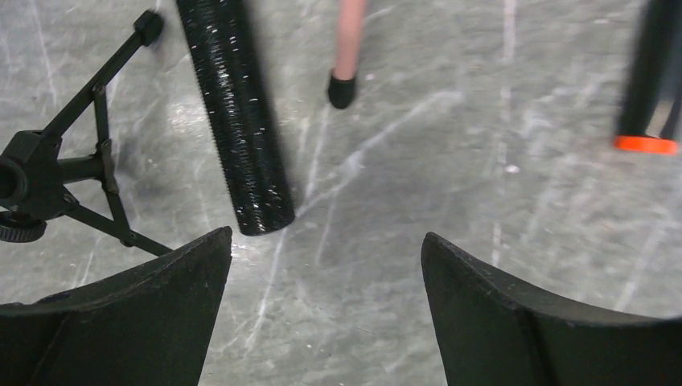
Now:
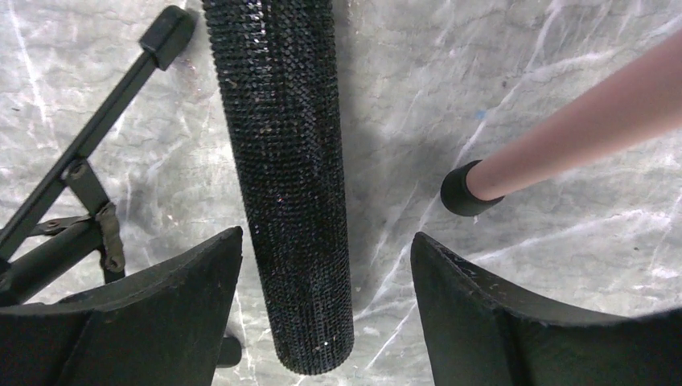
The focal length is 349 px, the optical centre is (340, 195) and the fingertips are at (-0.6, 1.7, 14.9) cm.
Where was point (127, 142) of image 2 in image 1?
[117, 108]
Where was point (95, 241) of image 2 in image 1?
[99, 168]
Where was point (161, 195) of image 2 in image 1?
[143, 144]
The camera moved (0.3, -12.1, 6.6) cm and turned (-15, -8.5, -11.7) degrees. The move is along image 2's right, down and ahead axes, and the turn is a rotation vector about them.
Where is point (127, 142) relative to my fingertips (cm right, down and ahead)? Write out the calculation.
Match in image 1: (117, 108)
Lens distortion: small
Without the rotation = (117, 108) rotated by (15, 8.5, 11.7) degrees = (194, -28)
Shift in y = -28 − 142 = -170 px
Pixels from centre = -28 − 195 = -223 px
Depth = (focal length × move down − pixels from centre × move ahead) ÷ shift = (349 × (-12.1) − (-223) × 6.6) ÷ (-170) = (-4222.9 − (-1471.8)) ÷ (-170) = -2751.1 ÷ (-170) = 16.2 cm
Right of the camera = (x − centre x) × depth ÷ focal length = (127 − 340) × 16.2 ÷ 349 = -9.9 cm
Down from the camera = (y − centre y) × depth ÷ focal length = (142 − 195) × 16.2 ÷ 349 = -2.5 cm
From the fingertips = (right, down, depth) − fingertips = (-9.9, -2.5, 16.2) − (-0.6, 1.7, 14.9) = (-9.3, -4.2, 1.3) cm
Is that point where the fingertips would close? no
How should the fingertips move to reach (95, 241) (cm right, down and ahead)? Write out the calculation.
Match in image 1: (99, 168)
Lens distortion: small
Without the rotation = (99, 168) rotated by (15, 8.5, 11.7) degrees = (174, 35)
Shift in y = 35 − 241 = -206 px
Pixels from centre = 35 − 195 = -160 px
Depth = (focal length × move down − pixels from centre × move ahead) ÷ shift = (349 × (-12.1) − (-160) × 6.6) ÷ (-206) = (-4222.9 − (-1056)) ÷ (-206) = -3166.9 ÷ (-206) = 15.4 cm
Right of the camera ≈ -11.0 cm
Down from the camera ≈ 2.1 cm
From the fingertips = (right, down, depth) − fingertips = (-11.0, 2.1, 15.4) − (-0.6, 1.7, 14.9) = (-10.4, 0.4, 0.5) cm
Is that point where the fingertips would close? no
